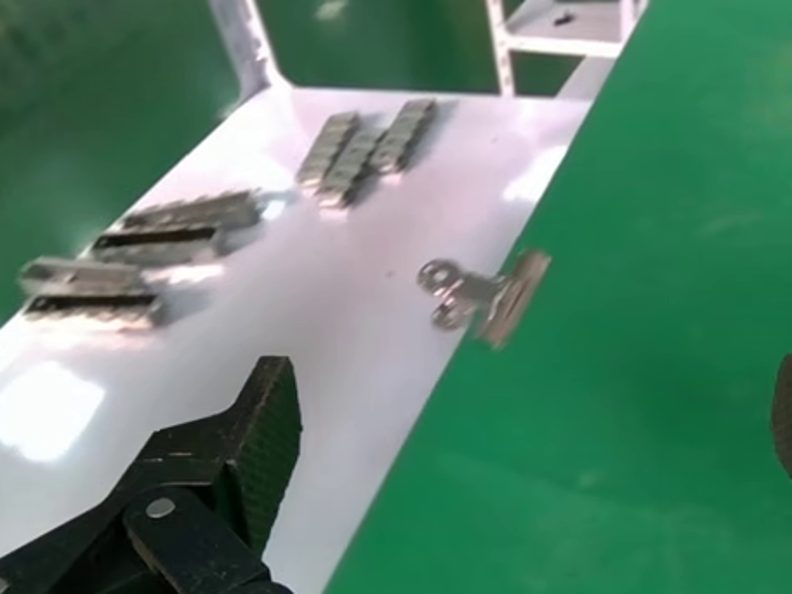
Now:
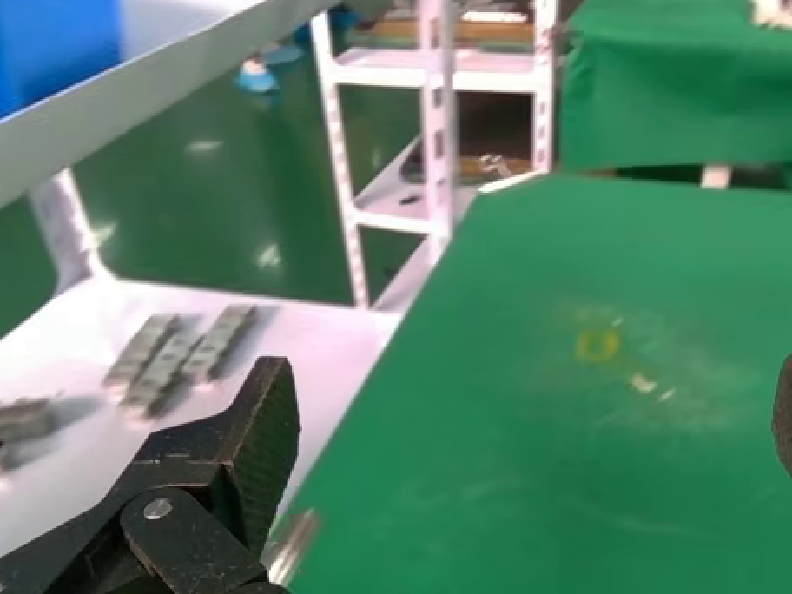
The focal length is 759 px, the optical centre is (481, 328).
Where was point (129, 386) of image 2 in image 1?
[322, 178]
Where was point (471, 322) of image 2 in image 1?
[683, 75]
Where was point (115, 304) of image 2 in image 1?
[295, 110]
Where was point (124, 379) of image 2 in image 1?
[316, 172]
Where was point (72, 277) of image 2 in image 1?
[252, 87]
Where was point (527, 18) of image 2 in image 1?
out of view
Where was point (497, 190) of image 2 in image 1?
out of view
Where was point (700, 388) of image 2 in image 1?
out of view
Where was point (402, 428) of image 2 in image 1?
[620, 176]
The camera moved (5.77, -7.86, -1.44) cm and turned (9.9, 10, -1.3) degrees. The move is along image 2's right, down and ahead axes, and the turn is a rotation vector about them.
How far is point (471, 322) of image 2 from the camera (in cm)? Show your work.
Same point in image 1: (683, 75)
Lens distortion: small
Corrected for the turn = (683, 75) rotated by (-9.9, -10, 1.3) degrees = (545, 222)
Shift in y = 222 − 322 = -100 px
Pixels from centre = 222 − 328 = -106 px
Depth = (focal length × move down − pixels from centre × move ahead) / shift = (759 × (-7.86) − (-106) × (-1.44)) / (-100) = (-5965.74 − 152.64) / (-100) = -6118.38 / (-100) = 61.2 cm
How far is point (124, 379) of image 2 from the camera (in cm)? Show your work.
Same point in image 1: (316, 172)
Lens distortion: small
Corrected for the turn = (316, 172) rotated by (-9.9, -10, 1.3) degrees = (178, 295)
Shift in y = 295 − 379 = -84 px
Pixels from centre = 295 − 328 = -33 px
Depth = (focal length × move down − pixels from centre × move ahead) / shift = (759 × (-7.86) − (-33) × (-1.44)) / (-84) = (-5965.74 − 47.52) / (-84) = -6013.26 / (-84) = 71.6 cm
